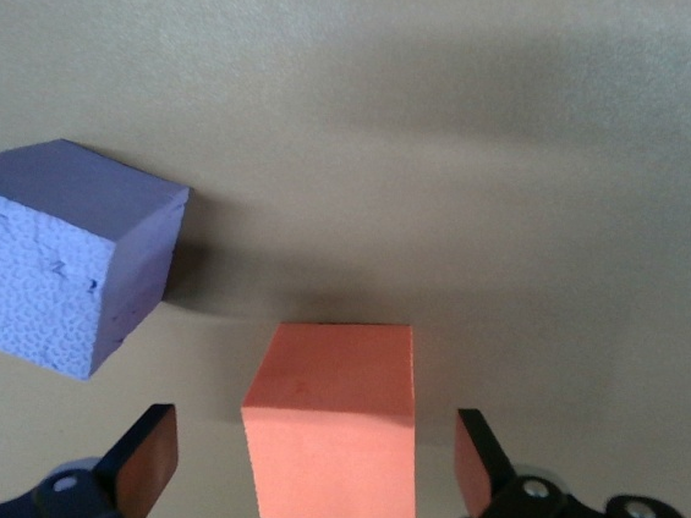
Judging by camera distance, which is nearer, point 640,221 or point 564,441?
point 640,221

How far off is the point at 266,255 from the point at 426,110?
0.296 ft

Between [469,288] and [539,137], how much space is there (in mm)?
68

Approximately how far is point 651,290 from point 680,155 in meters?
0.056

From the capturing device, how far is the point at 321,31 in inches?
6.68

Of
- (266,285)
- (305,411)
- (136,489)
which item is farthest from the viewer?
(266,285)

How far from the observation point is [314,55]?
0.173 meters

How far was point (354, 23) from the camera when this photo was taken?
0.167 meters

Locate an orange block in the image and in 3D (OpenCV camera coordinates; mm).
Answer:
(333,424), at (-4, 58, 167)

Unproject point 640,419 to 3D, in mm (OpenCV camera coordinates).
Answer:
(140, 76, 223)

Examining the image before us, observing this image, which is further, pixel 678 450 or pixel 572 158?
pixel 678 450

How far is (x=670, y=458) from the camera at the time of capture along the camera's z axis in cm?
23.1

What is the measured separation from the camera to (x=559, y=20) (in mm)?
161

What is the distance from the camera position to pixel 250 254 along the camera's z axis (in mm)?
208

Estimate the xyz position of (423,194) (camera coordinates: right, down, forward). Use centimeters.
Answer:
(3.1, -2.6, 19.0)

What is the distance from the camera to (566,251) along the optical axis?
194 millimetres

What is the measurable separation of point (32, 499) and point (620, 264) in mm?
209

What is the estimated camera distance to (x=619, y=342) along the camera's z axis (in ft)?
0.683
